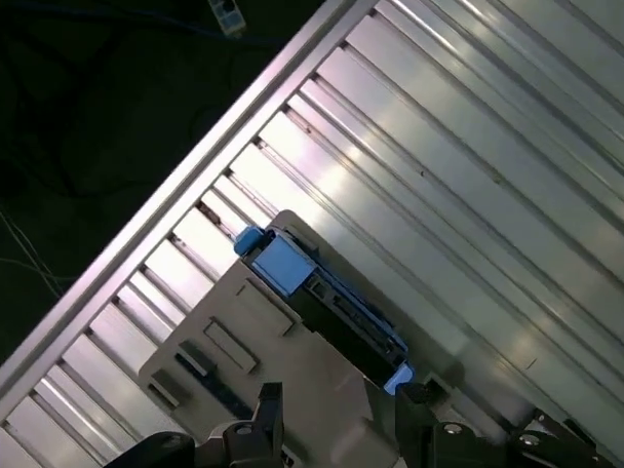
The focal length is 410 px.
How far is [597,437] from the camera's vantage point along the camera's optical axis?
351mm

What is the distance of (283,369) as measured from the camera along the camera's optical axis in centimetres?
36.1

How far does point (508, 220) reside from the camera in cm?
36.4

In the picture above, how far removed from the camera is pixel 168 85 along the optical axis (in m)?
1.25

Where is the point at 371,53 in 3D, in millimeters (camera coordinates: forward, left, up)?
(379, -55, 167)

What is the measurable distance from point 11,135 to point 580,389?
155.2cm

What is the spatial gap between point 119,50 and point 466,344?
1.32m

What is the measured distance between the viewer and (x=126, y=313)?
0.38 meters

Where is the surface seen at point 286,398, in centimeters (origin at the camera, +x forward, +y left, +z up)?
(36.1, 2.2, -14.7)

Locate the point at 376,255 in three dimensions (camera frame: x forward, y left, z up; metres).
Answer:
(0.369, -0.058, -0.019)

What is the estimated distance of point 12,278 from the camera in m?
1.27

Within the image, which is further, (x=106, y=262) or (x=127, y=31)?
(x=127, y=31)

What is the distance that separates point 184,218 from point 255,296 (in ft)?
0.34

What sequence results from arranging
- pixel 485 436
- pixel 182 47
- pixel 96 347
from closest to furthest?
1. pixel 485 436
2. pixel 96 347
3. pixel 182 47

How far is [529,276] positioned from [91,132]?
1.30 meters

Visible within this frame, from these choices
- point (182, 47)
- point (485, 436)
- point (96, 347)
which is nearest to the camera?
point (485, 436)

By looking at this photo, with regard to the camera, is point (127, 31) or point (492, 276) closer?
point (492, 276)

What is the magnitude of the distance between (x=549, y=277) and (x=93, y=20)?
1251 millimetres

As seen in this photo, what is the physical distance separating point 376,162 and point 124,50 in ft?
3.89

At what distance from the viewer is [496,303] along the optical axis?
36.1 cm

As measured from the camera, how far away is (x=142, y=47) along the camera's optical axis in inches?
49.11

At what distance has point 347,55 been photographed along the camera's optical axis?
37.9 centimetres
